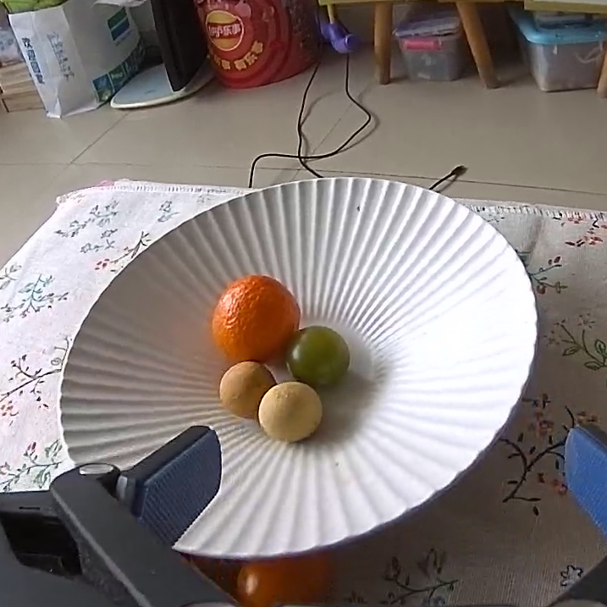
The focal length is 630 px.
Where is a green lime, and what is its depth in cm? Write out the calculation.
Pixel: (320, 360)
Endpoints: (290, 345), (348, 367)
Apparent span = √((348 − 290)² + (367 − 345)²) = 62 px
Actual span ≈ 2.6 cm
Distance from the camera = focal length × actual span ÷ apparent span = 630 × 2.6 ÷ 62 = 26.4 cm
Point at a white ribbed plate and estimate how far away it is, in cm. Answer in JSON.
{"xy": [423, 287], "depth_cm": 28.3}
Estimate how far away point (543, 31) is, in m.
1.038
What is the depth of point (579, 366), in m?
0.264
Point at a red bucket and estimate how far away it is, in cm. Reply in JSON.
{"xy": [259, 23], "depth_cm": 119.7}
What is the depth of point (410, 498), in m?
0.191
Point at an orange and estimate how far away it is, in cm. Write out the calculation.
Pixel: (254, 321)
Endpoints: (212, 318), (300, 318)
Apparent span = 300 − 212 = 88 px
Actual span ≈ 3.8 cm
Distance from the camera = focal length × actual span ÷ apparent span = 630 × 3.8 ÷ 88 = 27.2 cm
